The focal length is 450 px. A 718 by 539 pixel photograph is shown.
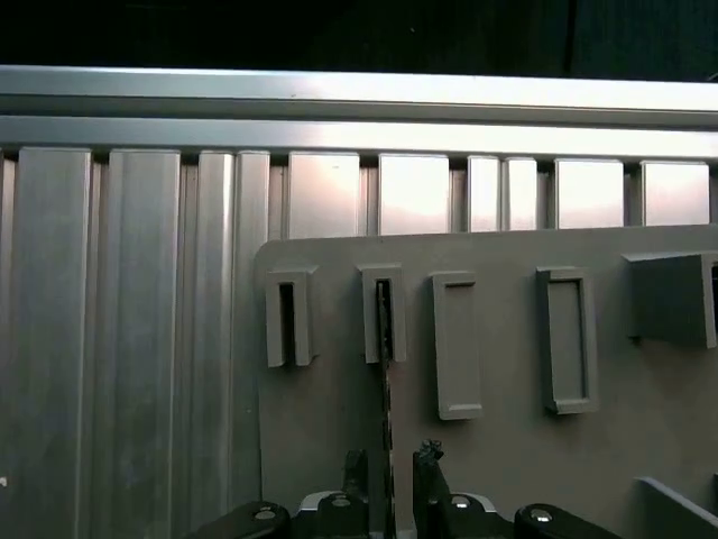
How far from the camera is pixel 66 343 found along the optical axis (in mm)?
190

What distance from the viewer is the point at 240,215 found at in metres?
0.193

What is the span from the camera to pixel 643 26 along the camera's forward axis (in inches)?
42.20

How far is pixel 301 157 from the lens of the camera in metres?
0.194

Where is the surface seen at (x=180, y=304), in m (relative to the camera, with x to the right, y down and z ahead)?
(-0.077, 0.013, 0.191)

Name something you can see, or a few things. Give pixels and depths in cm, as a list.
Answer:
- grey fixture [325, 427]: 18.7 cm

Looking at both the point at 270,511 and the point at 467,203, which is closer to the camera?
the point at 270,511

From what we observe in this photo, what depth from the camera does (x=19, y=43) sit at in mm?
1014

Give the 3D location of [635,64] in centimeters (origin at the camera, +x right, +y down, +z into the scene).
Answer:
(67.4, -51.1, 106.4)

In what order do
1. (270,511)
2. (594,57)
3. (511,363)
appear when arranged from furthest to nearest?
(594,57) → (511,363) → (270,511)

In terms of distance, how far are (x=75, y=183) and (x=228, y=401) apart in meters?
0.116

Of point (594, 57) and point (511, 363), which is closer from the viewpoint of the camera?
point (511, 363)

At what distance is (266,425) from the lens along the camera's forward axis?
0.612ft

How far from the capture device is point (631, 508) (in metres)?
0.188

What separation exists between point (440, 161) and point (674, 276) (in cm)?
10.2

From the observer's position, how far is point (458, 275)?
0.584 ft

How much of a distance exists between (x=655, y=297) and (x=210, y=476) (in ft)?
0.652

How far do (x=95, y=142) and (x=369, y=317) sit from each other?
0.141m
